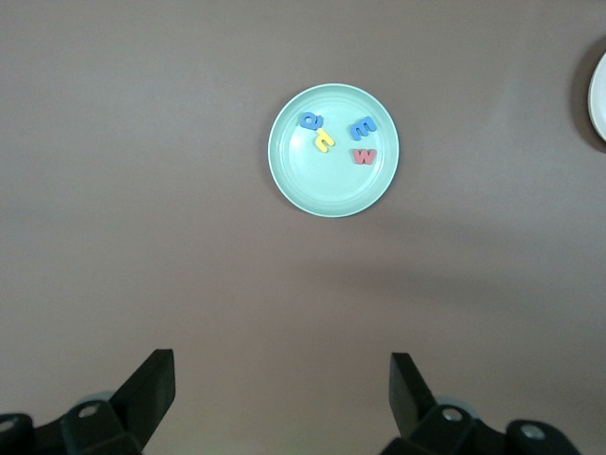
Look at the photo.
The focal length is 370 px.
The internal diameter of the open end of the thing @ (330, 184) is 7.4 in.
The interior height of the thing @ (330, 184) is 0.8 in.
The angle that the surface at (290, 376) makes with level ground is 0 deg.
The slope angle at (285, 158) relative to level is 24 deg.
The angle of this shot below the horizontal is 80 deg.
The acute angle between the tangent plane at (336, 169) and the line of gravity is 88 deg.
